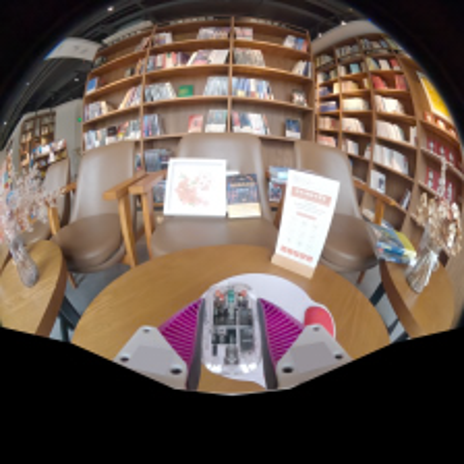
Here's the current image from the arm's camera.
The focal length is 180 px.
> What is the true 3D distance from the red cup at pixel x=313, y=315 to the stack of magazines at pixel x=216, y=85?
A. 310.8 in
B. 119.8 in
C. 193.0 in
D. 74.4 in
D
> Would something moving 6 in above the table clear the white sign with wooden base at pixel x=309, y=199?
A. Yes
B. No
B
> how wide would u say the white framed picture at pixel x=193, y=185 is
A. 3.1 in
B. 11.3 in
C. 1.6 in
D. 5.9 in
B
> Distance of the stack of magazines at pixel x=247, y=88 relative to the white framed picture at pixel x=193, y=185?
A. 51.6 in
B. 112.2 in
A
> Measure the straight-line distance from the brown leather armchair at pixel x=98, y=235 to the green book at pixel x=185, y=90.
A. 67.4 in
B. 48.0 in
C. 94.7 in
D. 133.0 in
A
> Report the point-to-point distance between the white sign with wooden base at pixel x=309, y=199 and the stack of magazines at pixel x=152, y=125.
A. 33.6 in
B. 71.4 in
B
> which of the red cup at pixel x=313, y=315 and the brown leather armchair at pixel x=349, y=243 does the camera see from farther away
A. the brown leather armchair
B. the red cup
A
